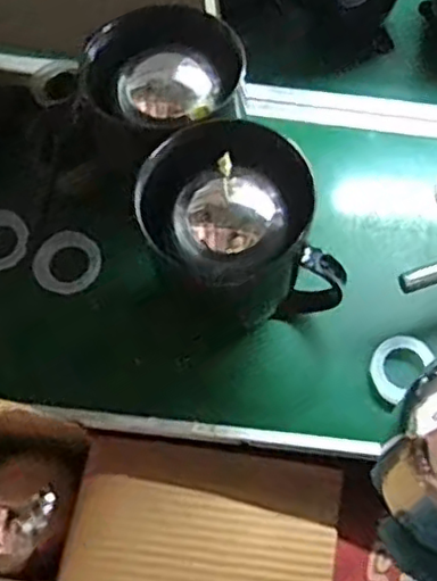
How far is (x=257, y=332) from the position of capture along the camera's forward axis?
67.7 centimetres

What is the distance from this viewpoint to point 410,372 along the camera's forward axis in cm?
64.2

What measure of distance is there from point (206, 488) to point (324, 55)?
504mm

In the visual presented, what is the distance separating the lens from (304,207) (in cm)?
53.6

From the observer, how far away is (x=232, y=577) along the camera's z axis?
65.9 cm

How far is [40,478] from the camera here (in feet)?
2.36

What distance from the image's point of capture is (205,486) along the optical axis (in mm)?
685

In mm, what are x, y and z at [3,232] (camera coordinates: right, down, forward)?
(-202, -60, 731)

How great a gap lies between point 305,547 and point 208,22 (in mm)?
467

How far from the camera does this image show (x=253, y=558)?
2.170 feet

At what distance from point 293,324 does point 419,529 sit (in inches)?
10.90

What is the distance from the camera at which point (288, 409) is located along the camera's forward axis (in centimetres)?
65.3

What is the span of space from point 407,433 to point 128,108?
1.159 feet

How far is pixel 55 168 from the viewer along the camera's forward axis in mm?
727

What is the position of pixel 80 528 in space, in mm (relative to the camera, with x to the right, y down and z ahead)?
(-109, 191, 669)

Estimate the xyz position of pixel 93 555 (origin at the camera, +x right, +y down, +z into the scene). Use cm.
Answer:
(-9.6, 21.0, 66.1)
